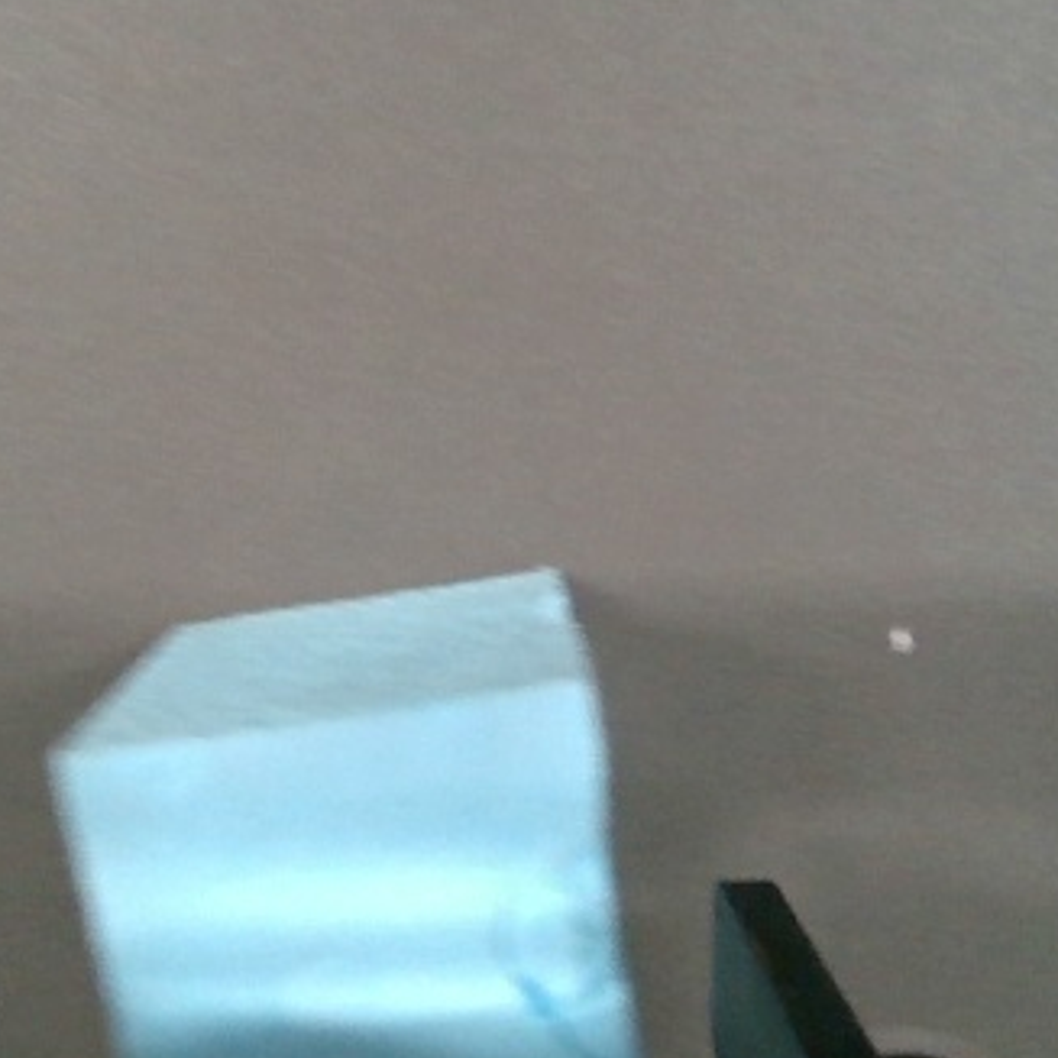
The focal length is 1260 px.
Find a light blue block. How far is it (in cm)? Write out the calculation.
Position in the image: (334, 810)
Edge pixels: (100, 971), (612, 895)
Span in the image = √((612 - 100)² + (971 - 895)²) = 518 px
True span ≈ 5.4 cm
Depth = focal length × true span / span in the image = 1260 × 5.4 / 518 = 13.1 cm
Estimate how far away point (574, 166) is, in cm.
17.8
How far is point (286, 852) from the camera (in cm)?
13.0
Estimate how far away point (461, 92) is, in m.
0.177
